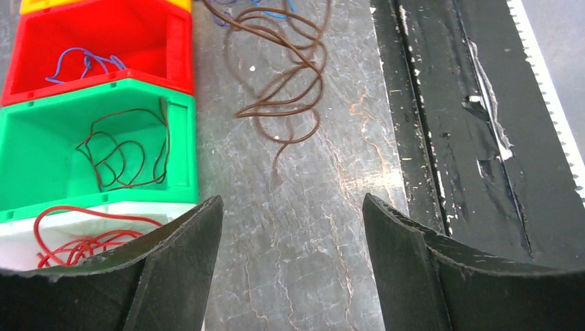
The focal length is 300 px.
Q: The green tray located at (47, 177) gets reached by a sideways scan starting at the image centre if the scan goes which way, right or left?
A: Left.
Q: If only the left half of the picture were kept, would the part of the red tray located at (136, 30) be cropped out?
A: No.
